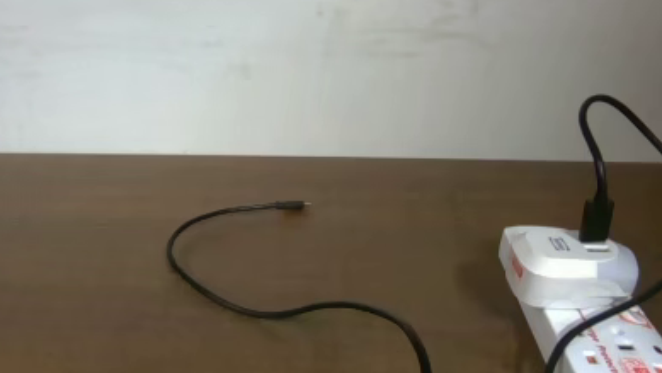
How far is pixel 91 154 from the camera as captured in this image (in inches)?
24.66

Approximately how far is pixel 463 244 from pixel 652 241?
15.9 centimetres

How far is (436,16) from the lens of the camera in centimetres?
56.9

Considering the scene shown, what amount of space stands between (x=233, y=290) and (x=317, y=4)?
1.006 ft

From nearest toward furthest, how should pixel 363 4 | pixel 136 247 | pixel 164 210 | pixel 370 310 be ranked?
1. pixel 370 310
2. pixel 136 247
3. pixel 164 210
4. pixel 363 4

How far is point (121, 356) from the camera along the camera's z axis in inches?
13.14

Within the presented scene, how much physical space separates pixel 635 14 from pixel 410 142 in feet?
0.773

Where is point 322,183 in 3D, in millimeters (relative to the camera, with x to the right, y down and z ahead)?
(-11, -3, 573)

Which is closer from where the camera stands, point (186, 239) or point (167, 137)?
point (186, 239)

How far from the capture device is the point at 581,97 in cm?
60.8

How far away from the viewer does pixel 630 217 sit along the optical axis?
53.3 centimetres

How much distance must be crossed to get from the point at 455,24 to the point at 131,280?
0.393 metres

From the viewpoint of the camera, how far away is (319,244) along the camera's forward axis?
46.6cm

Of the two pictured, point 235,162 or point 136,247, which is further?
point 235,162

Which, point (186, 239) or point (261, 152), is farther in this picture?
point (261, 152)

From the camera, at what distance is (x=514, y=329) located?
0.382 m

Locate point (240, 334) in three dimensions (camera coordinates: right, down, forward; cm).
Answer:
(-6.0, 9.9, 35.9)

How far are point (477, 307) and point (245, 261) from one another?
0.176 metres

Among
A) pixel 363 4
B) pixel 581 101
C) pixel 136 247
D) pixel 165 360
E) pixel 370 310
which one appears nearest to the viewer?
pixel 165 360

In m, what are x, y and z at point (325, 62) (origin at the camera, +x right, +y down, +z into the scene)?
(-0.008, -0.128, 0.587)

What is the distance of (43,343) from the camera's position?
1.116ft

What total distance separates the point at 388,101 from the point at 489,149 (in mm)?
124

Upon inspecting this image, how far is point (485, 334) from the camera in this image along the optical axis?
375 millimetres
